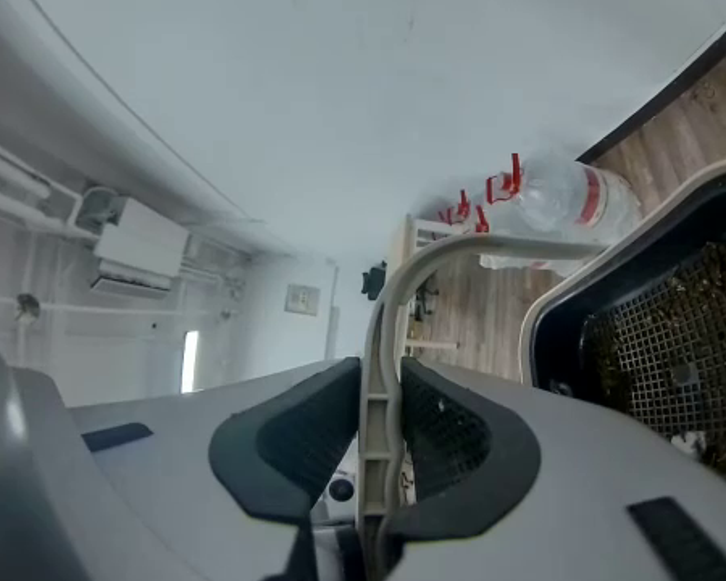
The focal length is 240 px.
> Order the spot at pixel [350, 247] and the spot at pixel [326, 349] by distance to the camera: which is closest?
The spot at pixel [350, 247].
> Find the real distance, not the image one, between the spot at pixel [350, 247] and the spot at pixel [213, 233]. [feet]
4.4 ft.
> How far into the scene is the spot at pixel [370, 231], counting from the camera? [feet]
5.5 ft.
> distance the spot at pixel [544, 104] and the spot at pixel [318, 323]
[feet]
9.8 ft.
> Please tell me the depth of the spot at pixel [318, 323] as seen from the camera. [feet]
10.1 ft.
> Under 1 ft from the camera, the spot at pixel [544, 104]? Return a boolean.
False
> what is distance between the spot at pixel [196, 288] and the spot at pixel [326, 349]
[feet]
5.5 ft.
